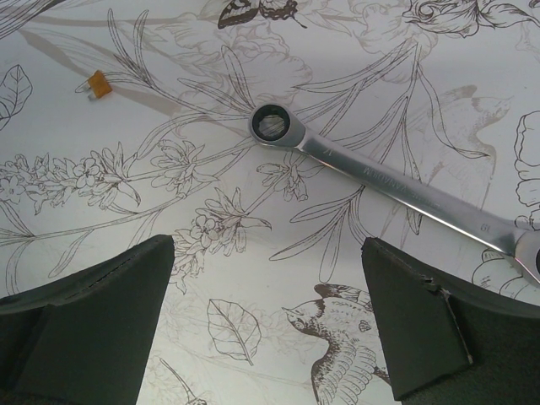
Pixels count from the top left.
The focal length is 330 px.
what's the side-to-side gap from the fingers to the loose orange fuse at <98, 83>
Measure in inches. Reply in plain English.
The left/right displacement of the loose orange fuse at <98, 83> relative to the tool tip is 5.0 inches to the left.
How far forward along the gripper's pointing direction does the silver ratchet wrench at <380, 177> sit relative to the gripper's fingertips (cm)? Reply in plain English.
The forward offset of the silver ratchet wrench at <380, 177> from the gripper's fingertips along the gripper's axis is 7.4 centimeters.
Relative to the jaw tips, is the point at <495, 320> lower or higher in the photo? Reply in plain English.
The point at <495, 320> is lower in the photo.
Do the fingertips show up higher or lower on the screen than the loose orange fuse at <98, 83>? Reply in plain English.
In the 2D image, the fingertips appear lower than the loose orange fuse at <98, 83>.
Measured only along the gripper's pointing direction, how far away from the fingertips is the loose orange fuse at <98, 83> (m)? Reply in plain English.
Only counting the approach direction, the loose orange fuse at <98, 83> is forward of the fingertip plane by 0.151 meters.
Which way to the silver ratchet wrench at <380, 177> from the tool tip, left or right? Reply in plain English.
Relative to my fingers, the silver ratchet wrench at <380, 177> is on my right.
